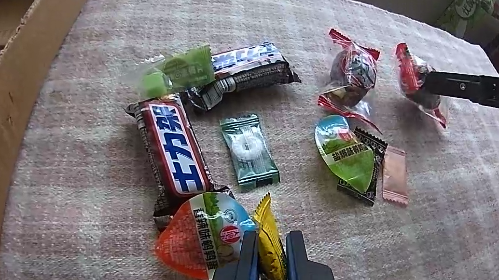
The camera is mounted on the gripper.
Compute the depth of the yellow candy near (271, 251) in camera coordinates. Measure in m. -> 0.108m.
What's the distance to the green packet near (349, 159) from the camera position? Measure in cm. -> 17.8cm.
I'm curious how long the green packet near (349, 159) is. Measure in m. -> 0.051m.
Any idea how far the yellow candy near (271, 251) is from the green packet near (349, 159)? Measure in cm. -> 9.2cm.
